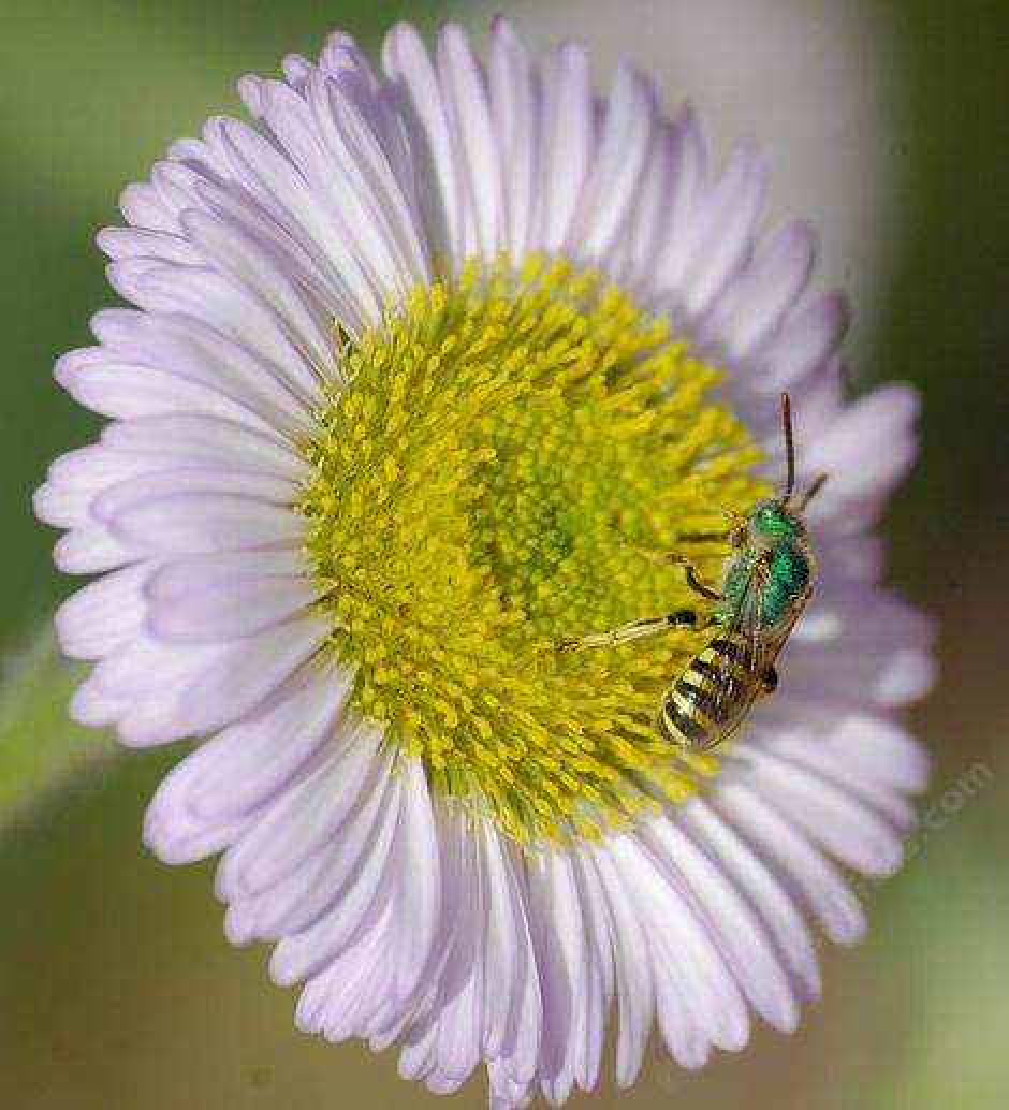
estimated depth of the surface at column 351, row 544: 0.078 metres.
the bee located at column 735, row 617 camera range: 0.081 metres.
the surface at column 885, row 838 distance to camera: 0.089 metres.
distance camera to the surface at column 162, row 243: 0.075 metres.
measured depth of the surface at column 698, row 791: 0.087 metres.
